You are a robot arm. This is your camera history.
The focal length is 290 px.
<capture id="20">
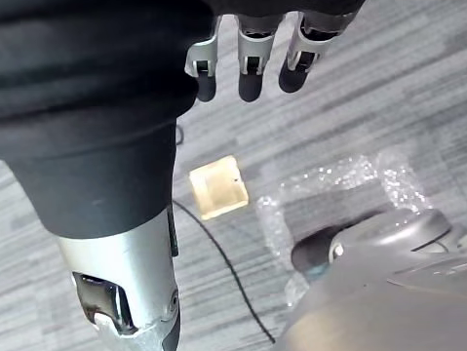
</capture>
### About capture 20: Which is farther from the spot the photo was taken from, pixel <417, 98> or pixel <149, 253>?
pixel <417, 98>

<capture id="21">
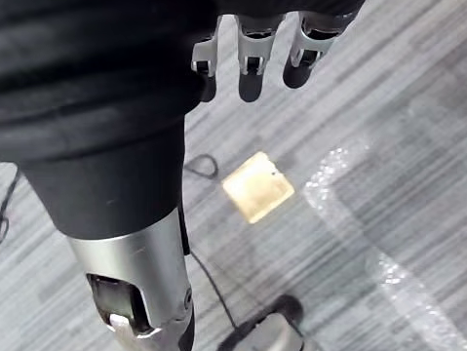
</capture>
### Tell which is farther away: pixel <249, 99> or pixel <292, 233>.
pixel <292, 233>

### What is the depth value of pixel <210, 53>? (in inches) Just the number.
5.6

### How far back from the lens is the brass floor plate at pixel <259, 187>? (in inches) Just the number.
24.4

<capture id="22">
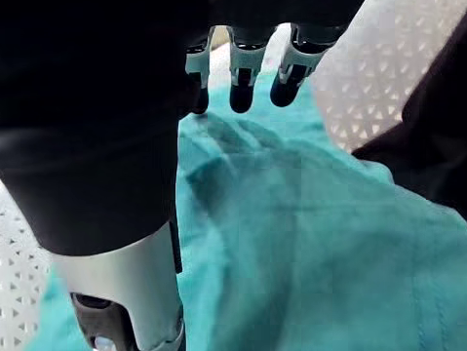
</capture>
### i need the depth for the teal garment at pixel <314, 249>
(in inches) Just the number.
5.5

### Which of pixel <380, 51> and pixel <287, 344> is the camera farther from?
pixel <380, 51>

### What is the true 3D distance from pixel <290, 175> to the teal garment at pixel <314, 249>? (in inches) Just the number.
1.6

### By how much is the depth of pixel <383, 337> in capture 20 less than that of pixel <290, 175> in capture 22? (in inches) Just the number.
2.5

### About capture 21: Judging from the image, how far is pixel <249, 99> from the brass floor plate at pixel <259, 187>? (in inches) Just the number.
17.2

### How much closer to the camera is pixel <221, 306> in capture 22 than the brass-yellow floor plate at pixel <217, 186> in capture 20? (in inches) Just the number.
20.3

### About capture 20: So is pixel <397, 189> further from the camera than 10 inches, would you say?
yes

